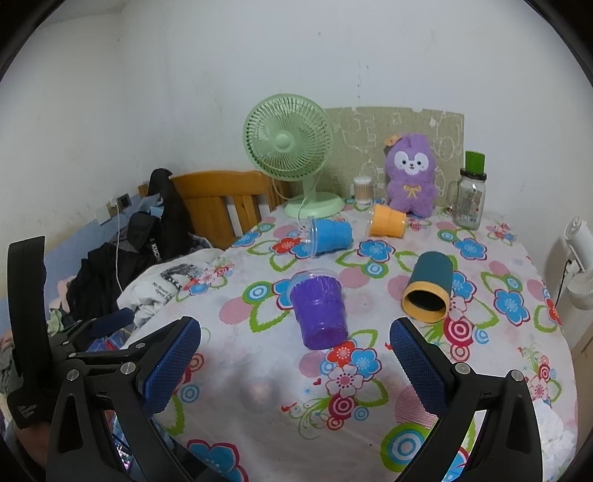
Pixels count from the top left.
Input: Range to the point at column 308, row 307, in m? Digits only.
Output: 0.257
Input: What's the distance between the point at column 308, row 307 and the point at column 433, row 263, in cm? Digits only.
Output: 19.0
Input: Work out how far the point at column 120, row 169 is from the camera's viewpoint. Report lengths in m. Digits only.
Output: 1.036
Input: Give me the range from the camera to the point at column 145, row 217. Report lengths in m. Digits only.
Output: 0.852
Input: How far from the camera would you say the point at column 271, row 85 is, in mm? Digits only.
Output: 577
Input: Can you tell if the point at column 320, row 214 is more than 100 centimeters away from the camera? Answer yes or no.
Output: no
